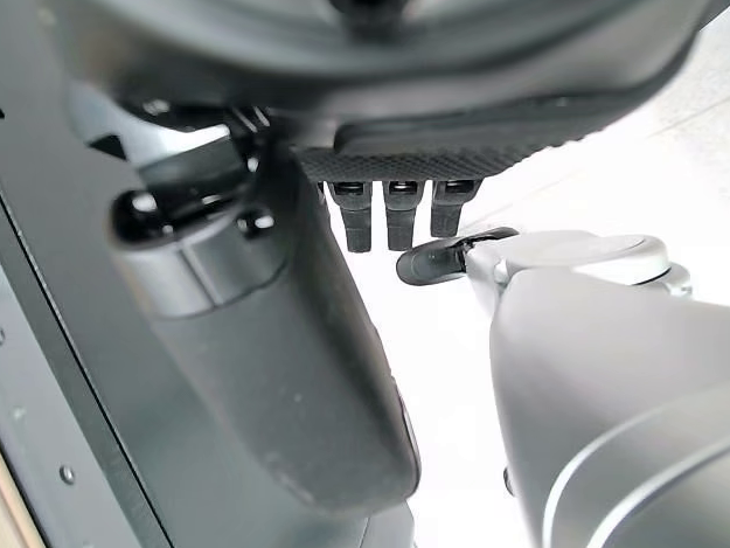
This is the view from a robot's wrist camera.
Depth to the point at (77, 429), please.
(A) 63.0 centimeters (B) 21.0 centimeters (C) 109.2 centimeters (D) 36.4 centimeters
B
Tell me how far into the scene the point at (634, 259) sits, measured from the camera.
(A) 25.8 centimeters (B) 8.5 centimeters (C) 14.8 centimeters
A
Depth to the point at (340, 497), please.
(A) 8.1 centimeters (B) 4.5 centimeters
A
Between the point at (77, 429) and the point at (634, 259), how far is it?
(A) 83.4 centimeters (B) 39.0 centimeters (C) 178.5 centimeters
B
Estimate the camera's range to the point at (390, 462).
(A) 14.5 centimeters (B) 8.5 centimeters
B
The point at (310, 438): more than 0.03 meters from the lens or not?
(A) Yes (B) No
A
